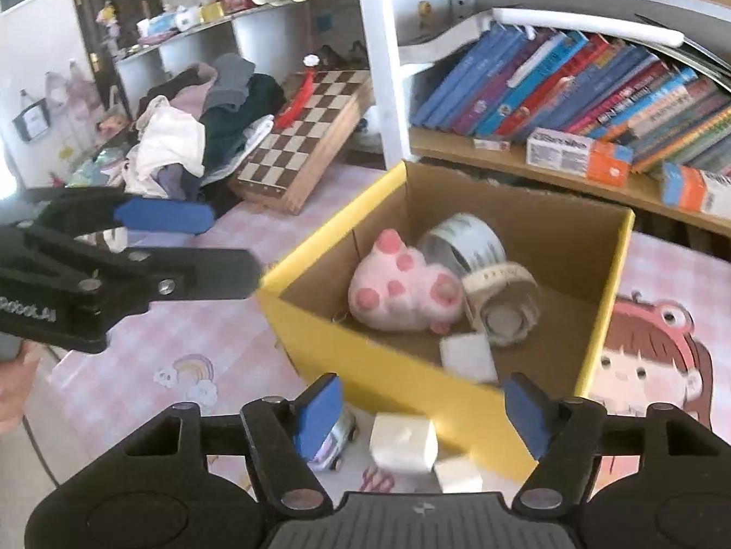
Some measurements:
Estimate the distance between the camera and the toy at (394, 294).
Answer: 0.350 m
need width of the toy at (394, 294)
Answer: 0.099 m
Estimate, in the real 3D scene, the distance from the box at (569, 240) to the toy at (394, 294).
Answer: 0.169 m
